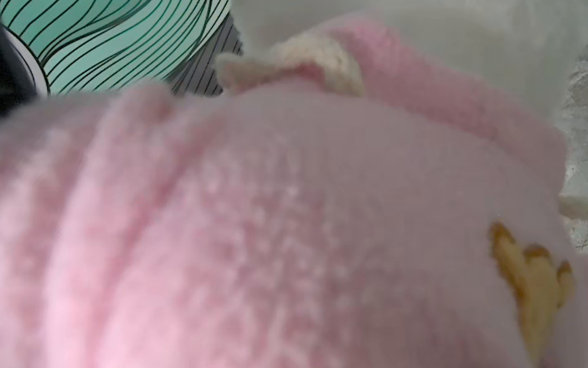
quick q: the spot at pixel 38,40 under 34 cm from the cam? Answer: No
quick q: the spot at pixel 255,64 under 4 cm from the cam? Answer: No
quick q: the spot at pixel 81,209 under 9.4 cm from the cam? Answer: Yes
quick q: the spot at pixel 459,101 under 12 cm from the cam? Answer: Yes
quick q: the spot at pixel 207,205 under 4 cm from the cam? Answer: No
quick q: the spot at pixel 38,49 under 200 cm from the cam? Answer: Yes
